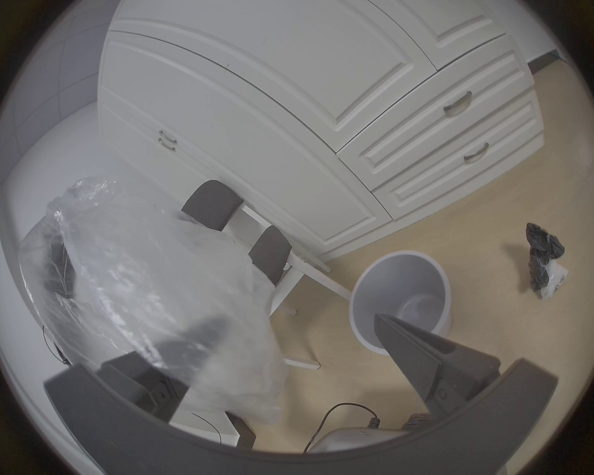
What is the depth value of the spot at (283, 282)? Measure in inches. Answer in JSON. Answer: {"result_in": 16.1}
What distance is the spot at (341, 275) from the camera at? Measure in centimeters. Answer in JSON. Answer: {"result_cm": 80.4}
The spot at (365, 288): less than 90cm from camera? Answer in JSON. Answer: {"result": true}
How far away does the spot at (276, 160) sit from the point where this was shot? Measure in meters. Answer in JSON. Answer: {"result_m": 0.538}
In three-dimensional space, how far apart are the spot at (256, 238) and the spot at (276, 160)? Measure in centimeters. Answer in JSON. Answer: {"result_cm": 50.8}
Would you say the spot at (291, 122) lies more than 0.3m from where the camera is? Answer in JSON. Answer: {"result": true}
